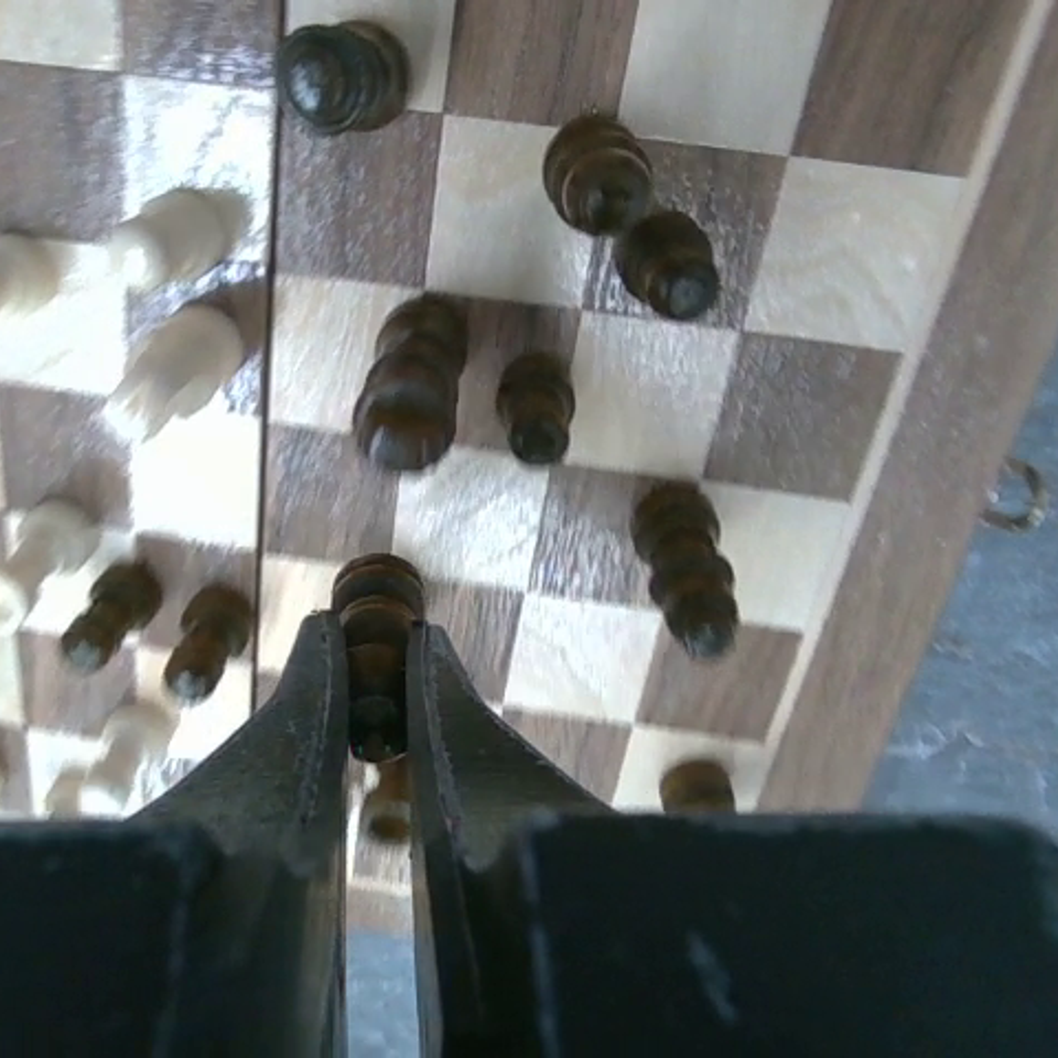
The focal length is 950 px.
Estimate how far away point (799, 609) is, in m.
0.199
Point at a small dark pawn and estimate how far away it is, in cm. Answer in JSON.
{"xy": [122, 596], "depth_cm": 20.7}
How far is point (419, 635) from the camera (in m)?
0.134
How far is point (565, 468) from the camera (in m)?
0.191
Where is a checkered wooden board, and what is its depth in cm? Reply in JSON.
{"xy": [810, 144], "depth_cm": 16.0}
